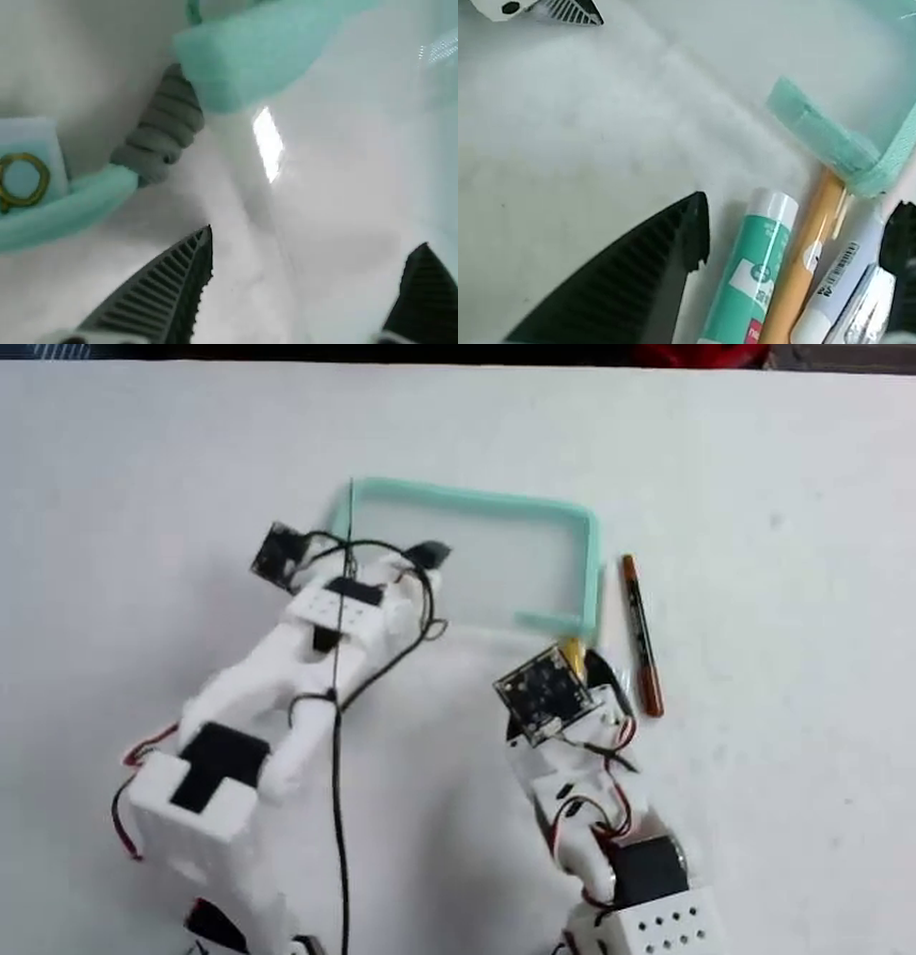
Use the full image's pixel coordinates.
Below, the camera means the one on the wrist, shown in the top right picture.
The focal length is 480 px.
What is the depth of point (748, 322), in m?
0.167
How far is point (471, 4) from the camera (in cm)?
20.5
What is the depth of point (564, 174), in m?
0.185
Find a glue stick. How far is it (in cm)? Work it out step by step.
Location: (753, 281)
Endpoints: (717, 291), (767, 306)
Apparent size = sqrt((767 - 717)**2 + (306 - 291)**2) = 52 px
True size ~ 1.9 cm
Depth = focal length * true size / apparent size = 480 * 1.9 / 52 = 17.5 cm
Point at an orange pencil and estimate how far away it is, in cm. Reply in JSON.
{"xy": [808, 249], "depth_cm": 19.4}
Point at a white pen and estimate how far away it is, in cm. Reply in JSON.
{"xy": [838, 271], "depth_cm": 19.3}
